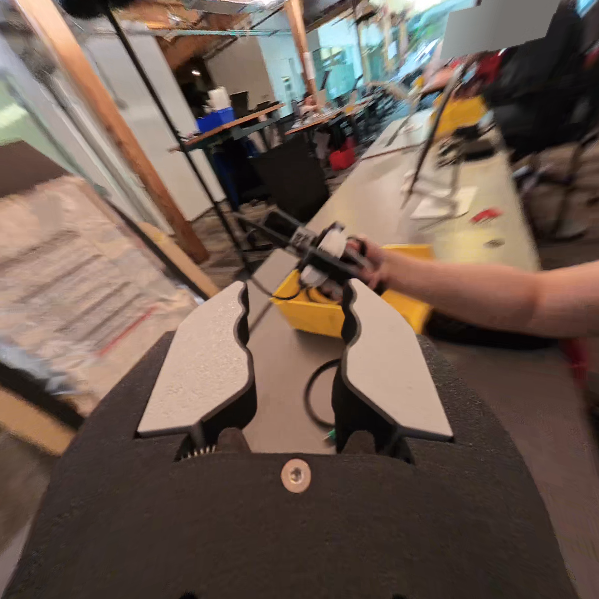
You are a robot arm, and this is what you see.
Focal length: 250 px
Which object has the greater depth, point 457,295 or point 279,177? point 279,177
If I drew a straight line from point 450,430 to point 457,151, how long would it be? 161.0cm
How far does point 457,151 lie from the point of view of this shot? 125.7cm
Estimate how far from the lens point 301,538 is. 4.2cm
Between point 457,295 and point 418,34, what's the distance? 670.2cm
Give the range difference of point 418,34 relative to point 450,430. 452.3cm
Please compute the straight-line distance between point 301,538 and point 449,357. 45.7cm
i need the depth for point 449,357 41.9cm
